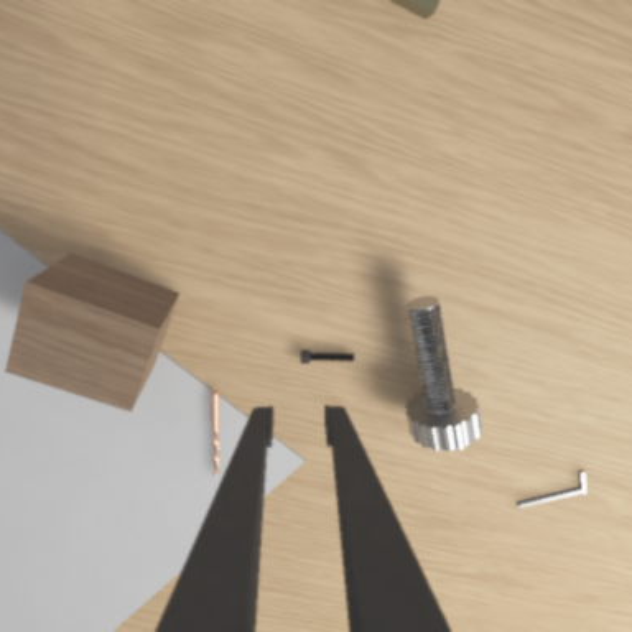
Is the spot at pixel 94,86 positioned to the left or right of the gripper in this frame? left
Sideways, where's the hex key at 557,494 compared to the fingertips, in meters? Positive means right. +0.167
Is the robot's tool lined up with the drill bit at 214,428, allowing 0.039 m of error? no
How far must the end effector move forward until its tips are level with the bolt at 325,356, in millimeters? 102
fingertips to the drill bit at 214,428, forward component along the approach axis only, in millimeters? 96
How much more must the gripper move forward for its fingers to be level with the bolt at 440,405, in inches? 3.3
